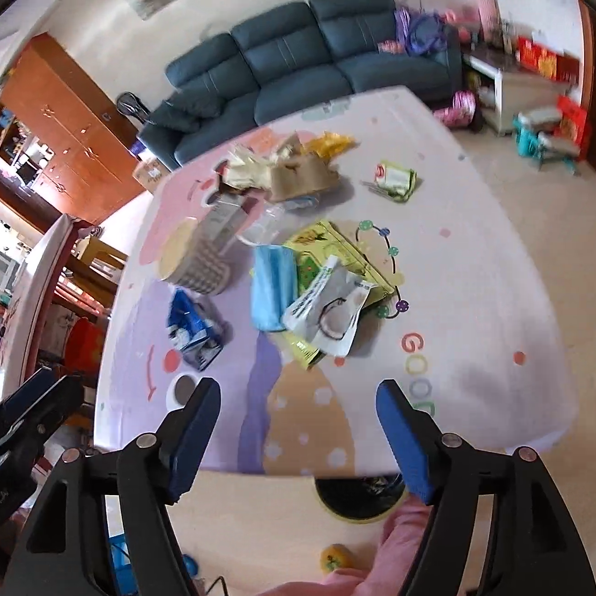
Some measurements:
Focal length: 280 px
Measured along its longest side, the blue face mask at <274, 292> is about 0.088 m.
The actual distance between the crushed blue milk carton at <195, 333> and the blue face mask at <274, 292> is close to 0.118 m.
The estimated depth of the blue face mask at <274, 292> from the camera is 0.278 m.
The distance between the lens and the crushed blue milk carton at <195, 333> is 0.322 m.
